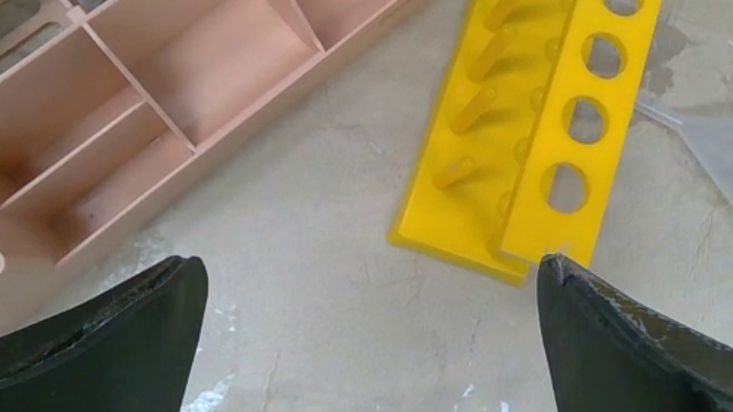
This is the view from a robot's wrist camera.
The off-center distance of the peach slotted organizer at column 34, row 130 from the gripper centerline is 6.5 inches to the left.
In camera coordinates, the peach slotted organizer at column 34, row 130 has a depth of 11.7 inches.
